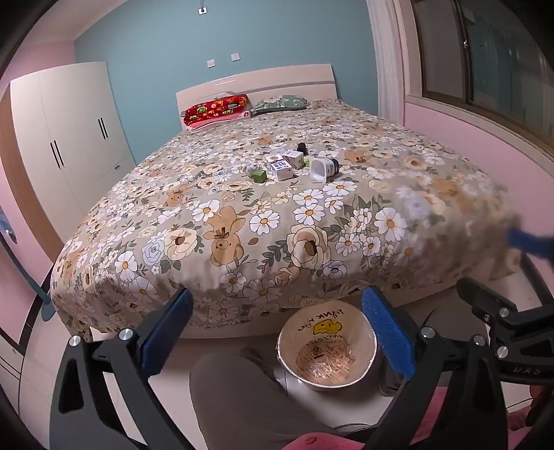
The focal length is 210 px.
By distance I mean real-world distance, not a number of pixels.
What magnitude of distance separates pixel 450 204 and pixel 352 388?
66.0 centimetres

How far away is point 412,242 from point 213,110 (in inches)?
75.67

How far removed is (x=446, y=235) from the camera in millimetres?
386

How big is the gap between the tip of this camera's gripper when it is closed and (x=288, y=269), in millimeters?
283

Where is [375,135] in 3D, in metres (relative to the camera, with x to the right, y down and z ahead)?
(0.457, -0.453, 0.869)

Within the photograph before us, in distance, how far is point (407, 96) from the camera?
1.555 m

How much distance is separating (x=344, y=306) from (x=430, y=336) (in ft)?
1.720

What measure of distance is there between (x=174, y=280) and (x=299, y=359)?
0.513m

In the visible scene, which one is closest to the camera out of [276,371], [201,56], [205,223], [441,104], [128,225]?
[205,223]

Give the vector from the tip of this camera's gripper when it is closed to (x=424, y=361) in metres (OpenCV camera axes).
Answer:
(0.052, 0.013, -0.079)

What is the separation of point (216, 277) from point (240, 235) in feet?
0.326

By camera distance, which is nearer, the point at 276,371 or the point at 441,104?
the point at 276,371

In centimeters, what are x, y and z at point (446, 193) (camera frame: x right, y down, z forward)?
(45.1, -9.9, 43.9)

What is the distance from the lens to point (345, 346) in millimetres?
631

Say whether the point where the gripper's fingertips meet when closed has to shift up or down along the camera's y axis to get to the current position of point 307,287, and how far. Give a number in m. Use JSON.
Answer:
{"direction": "down", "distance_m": 0.086}

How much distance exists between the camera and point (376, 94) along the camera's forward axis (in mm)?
1974

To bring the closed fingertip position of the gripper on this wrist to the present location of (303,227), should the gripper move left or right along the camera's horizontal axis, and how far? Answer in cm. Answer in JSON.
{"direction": "right", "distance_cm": 4.7}

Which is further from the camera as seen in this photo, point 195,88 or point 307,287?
point 195,88

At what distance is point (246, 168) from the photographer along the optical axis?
2.317 feet

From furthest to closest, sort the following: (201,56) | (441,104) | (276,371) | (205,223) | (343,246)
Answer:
(201,56) > (441,104) > (276,371) > (205,223) > (343,246)

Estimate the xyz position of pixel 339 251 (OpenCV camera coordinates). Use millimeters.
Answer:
(120, 43, 413)

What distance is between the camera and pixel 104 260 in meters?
0.405

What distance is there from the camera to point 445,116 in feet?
3.767

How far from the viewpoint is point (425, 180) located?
50.3 cm

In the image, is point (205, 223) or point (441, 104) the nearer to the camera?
point (205, 223)

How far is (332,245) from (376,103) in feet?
8.204

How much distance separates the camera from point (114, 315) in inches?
18.11
